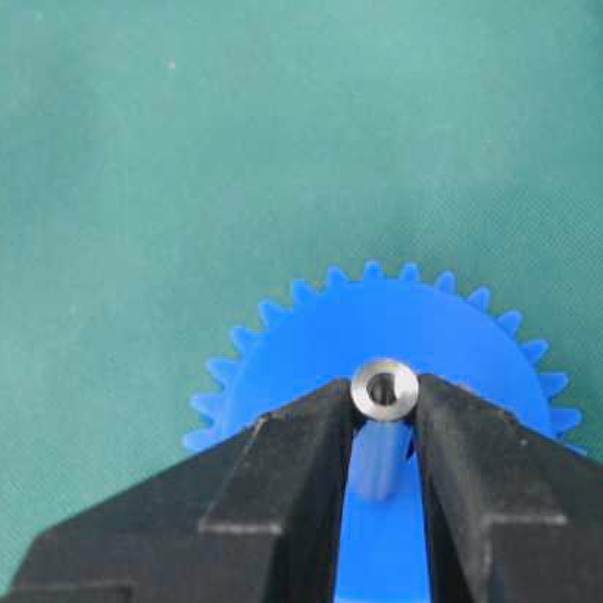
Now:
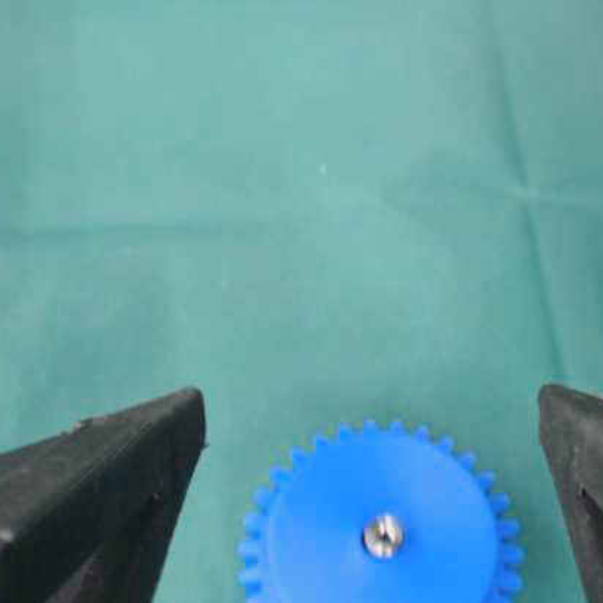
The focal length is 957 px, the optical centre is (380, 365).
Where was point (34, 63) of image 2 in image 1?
out of view
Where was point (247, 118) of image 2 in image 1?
out of view
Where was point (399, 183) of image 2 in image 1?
out of view
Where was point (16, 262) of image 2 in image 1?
out of view
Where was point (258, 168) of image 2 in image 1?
out of view
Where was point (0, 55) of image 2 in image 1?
out of view
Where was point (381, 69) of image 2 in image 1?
out of view
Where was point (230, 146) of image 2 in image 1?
out of view
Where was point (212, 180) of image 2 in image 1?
out of view
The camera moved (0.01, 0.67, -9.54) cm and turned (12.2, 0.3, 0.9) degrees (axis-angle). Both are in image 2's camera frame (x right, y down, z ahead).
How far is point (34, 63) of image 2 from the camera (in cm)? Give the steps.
Same point in image 1: out of view, so can't triangulate
Depth by eye ≈ 43.0 cm
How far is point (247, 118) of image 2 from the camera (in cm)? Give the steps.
Same point in image 1: out of view, so can't triangulate
Depth by eye ≈ 41.7 cm
